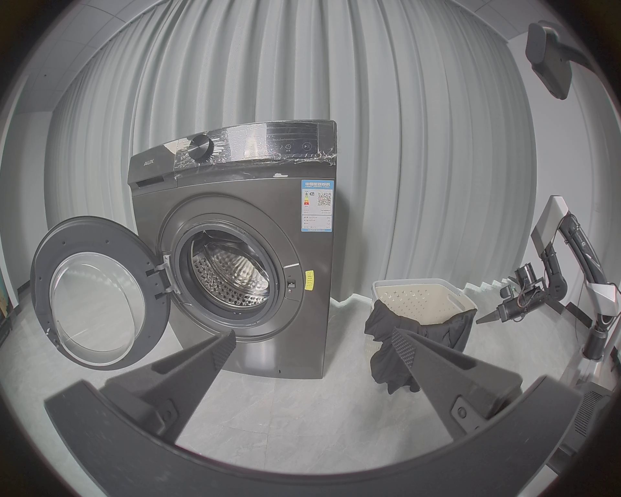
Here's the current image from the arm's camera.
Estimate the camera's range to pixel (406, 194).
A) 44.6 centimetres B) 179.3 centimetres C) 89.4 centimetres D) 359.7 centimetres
C)
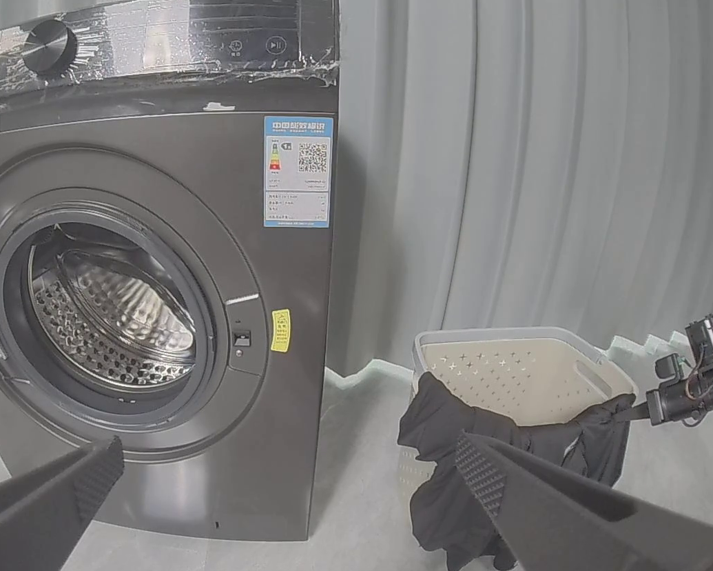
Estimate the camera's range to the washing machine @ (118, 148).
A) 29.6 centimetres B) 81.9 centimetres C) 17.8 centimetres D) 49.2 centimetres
A)
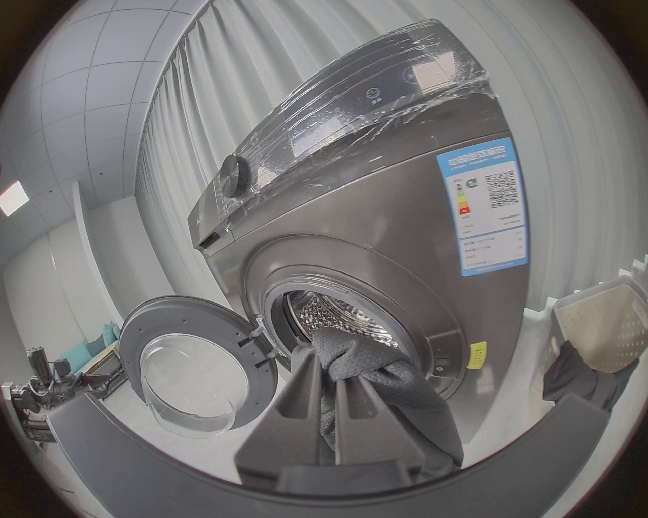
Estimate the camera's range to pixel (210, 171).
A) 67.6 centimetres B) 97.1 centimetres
B)
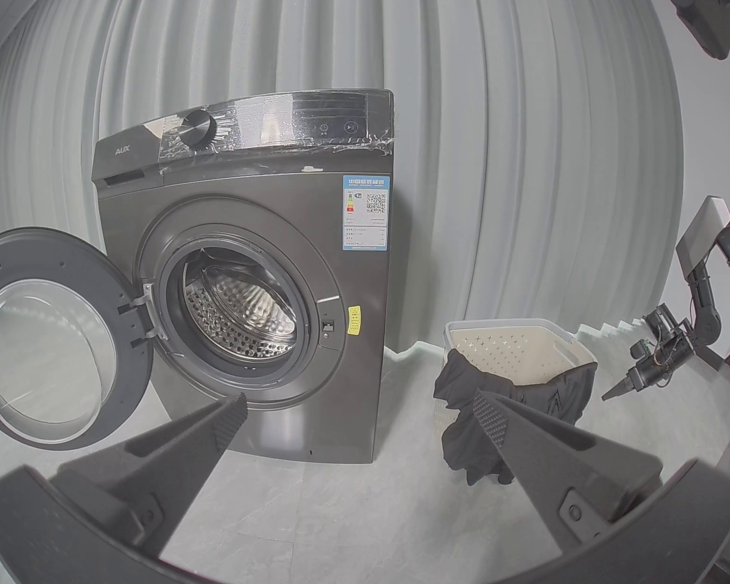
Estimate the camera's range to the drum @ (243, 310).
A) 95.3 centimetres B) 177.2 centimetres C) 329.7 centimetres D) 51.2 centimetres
D)
